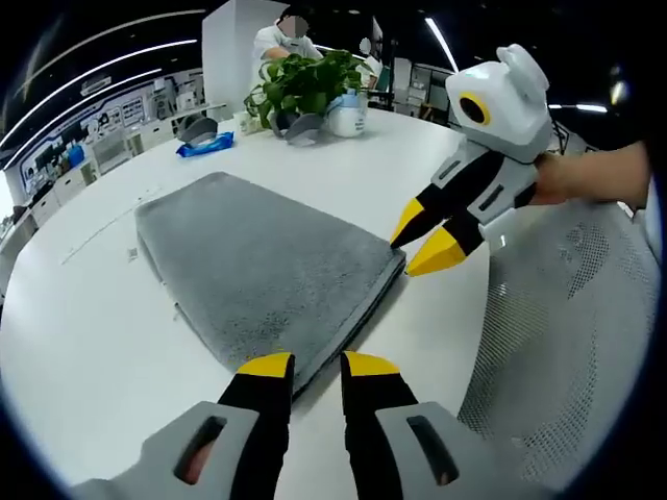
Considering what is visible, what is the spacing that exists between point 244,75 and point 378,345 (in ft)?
10.789

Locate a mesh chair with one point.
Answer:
(564, 313)

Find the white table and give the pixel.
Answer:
(95, 354)

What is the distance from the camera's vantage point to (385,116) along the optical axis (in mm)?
1116

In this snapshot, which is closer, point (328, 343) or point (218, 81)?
point (328, 343)

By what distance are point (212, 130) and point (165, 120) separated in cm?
234.2

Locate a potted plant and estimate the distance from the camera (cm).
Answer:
[303, 80], 47.0 cm

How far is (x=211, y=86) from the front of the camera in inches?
92.95

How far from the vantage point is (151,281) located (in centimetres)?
19.0

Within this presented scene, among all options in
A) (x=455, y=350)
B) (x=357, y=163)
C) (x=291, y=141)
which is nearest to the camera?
(x=455, y=350)

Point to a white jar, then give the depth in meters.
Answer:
[345,115], 0.541 meters

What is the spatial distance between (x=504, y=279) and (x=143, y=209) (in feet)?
1.669

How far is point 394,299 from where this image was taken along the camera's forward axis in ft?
0.639

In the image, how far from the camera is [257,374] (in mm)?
80

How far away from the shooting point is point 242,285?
179 millimetres

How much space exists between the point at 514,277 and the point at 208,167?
1.904 feet

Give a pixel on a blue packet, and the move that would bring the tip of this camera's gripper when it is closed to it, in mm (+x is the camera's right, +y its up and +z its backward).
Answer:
(204, 149), offset (-335, 340, -373)

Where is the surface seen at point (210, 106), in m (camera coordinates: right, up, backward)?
(-1.529, 1.935, -2.130)

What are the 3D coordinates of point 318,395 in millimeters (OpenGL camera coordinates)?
(-5, -99, -131)

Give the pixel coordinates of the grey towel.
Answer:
[255,260]

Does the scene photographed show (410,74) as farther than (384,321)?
Yes

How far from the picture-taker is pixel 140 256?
0.709ft

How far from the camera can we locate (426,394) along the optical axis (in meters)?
0.130
